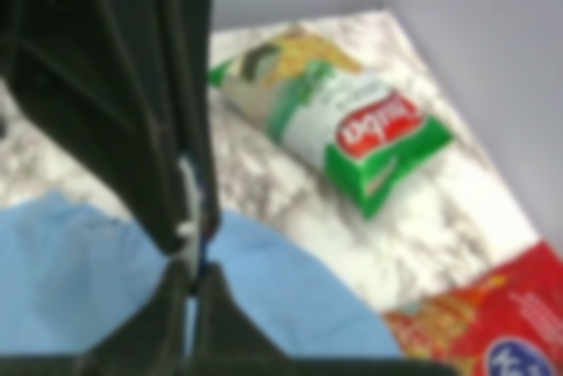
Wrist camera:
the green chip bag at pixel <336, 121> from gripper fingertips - 40.9 centimetres
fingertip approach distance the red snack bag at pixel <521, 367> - 8.3 centimetres
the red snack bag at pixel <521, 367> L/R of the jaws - right
